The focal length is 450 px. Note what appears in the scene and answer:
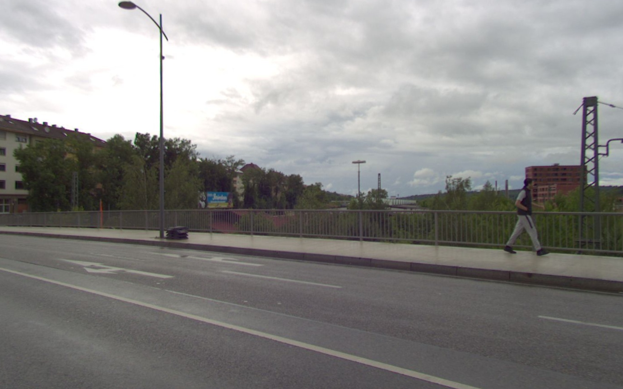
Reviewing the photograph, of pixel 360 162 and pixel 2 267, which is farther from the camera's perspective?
pixel 360 162

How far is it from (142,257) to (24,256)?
11.4ft

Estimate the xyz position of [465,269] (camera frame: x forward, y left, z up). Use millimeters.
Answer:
(9528, -3138, -1487)

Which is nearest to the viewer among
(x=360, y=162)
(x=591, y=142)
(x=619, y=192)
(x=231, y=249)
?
(x=231, y=249)

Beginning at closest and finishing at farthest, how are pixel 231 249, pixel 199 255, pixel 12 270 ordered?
1. pixel 12 270
2. pixel 199 255
3. pixel 231 249

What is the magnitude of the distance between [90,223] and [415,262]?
2148 cm

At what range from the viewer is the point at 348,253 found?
11.5m

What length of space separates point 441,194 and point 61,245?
35756 millimetres

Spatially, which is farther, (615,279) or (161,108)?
(161,108)

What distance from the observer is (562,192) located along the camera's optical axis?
4704cm

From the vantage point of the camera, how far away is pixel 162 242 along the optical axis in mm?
15954

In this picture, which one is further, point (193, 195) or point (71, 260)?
point (193, 195)

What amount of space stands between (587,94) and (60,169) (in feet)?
225

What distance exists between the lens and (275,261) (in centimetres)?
1134

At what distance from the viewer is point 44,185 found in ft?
207

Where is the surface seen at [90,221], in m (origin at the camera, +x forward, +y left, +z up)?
(25.33, 12.90, -1.56)

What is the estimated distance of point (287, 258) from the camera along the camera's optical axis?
12.3 metres

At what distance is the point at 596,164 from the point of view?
55.8 ft

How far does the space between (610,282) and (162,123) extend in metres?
14.7

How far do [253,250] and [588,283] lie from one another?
322 inches

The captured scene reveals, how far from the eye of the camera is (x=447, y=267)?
9781 mm

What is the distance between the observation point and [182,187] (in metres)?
35.0

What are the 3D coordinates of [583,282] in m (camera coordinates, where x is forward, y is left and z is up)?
(8.29, -4.73, -1.49)
